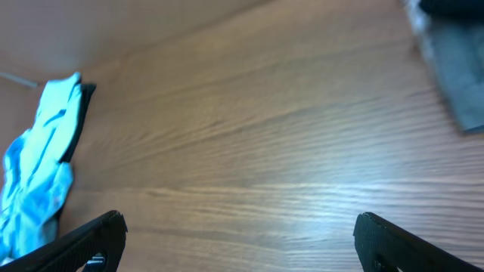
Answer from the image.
(1) Tell me the sideways offset of the grey garment located at <454, 36> relative to the end effector. Use cm.
Solution: right: 24.8
(2) In the direction the gripper is pointing, how far off is the grey garment located at <454, 36>, in cm? Just the number.
Solution: 23.4
(3) Find how much the grey garment located at <454, 36> is above or below the end effector axis, per the wrist camera. Use cm.
Solution: up: 5.8
